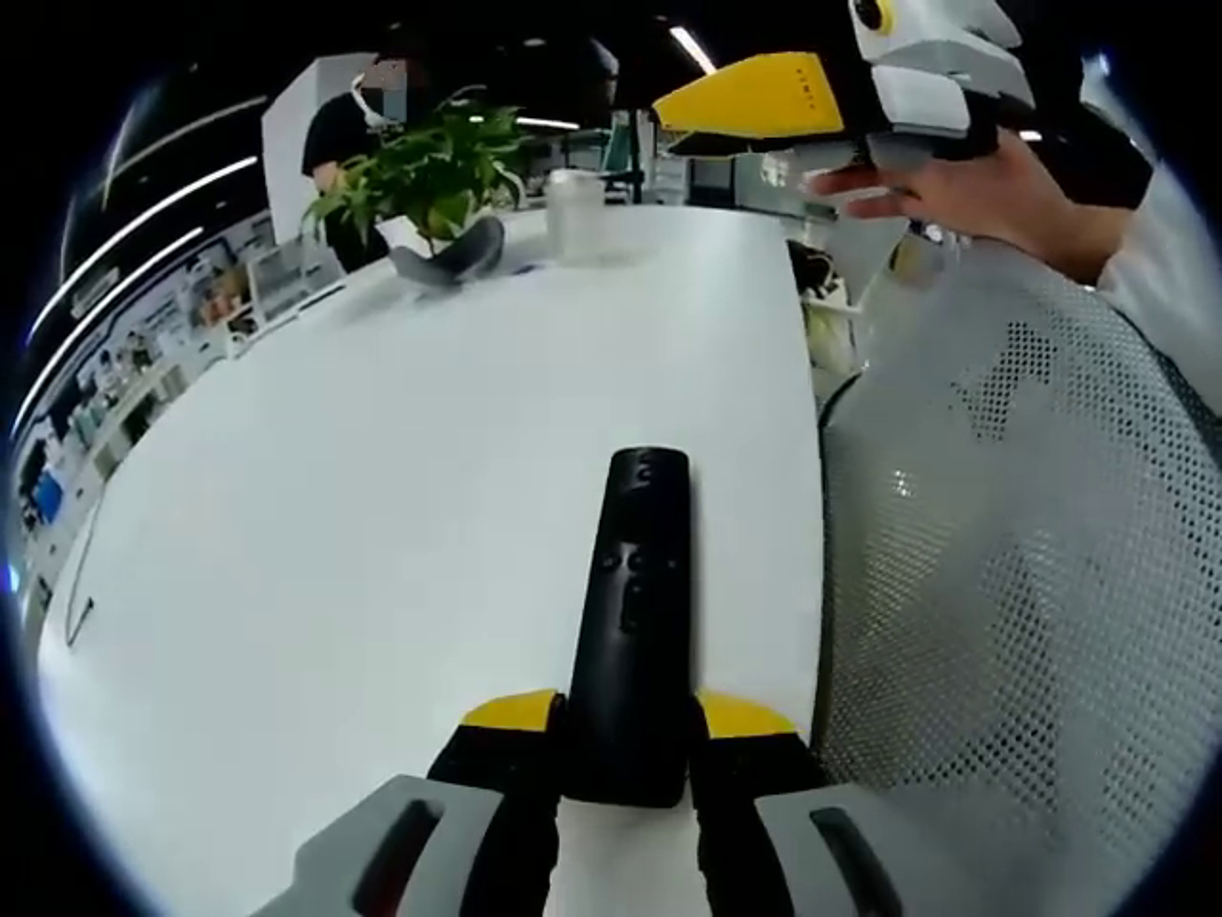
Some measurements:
Prompt: Quick check: the long black remote control wider than 3 inches? (Y/N)
Response: N.

Prompt: Say which is nearer to the lens: the long black remote control or the white container at column 575, row 195.
Response: long black remote control

Prompt: Checking: how far is the plant from my camera right now (inches)? Roughly is fine. Number only.
Response: 15

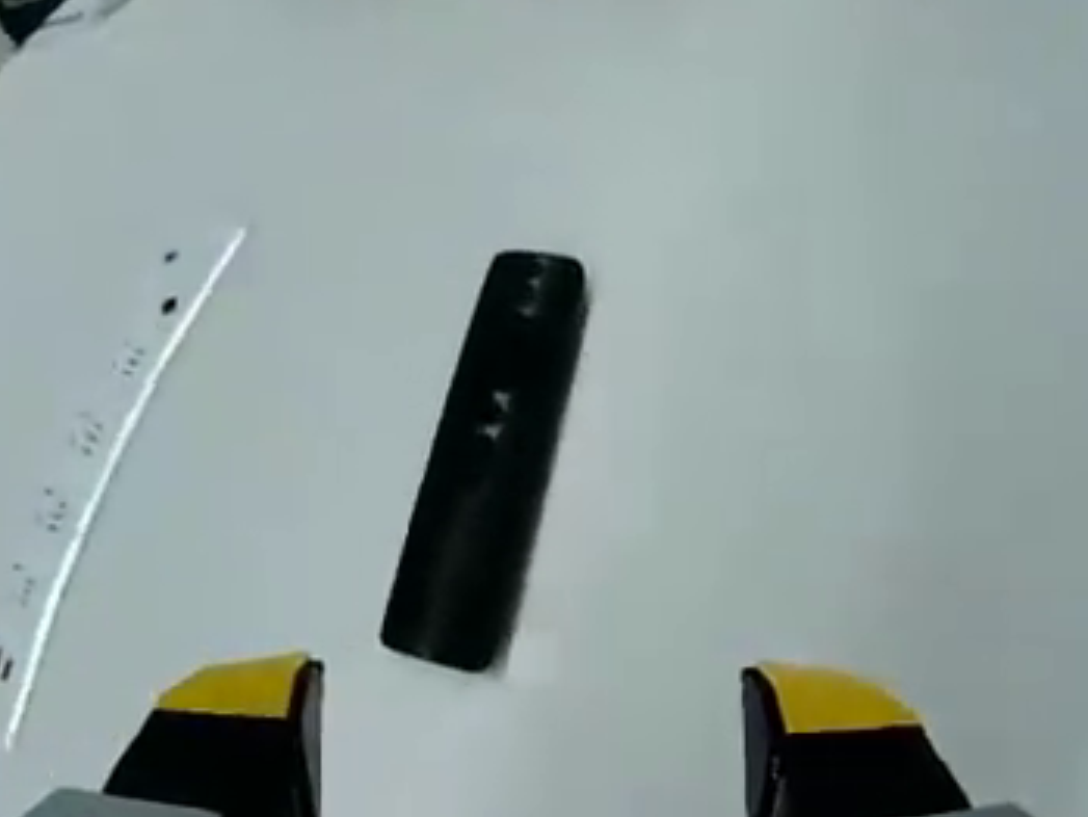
Prompt: Say which is nearer to the lens: the white power strip or the long black remote control.
Response: long black remote control

